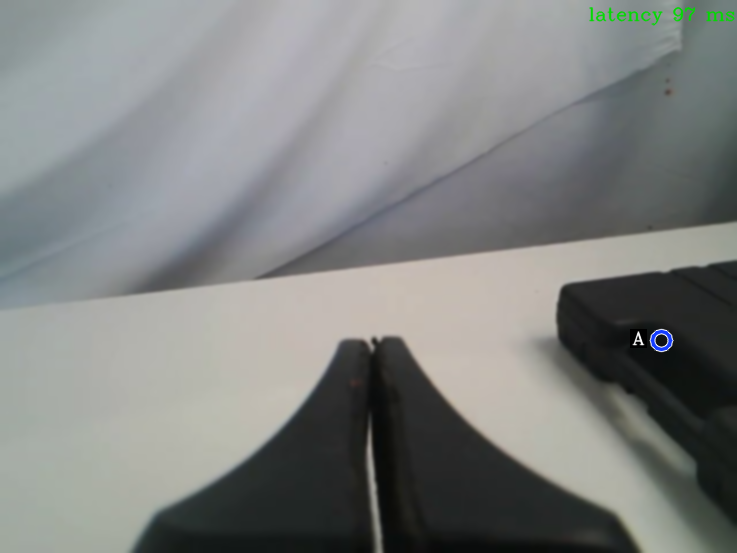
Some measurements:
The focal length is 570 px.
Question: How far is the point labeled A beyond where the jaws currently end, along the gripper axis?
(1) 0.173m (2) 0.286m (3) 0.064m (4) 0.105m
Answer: 2

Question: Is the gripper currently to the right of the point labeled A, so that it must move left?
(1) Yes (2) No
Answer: 2

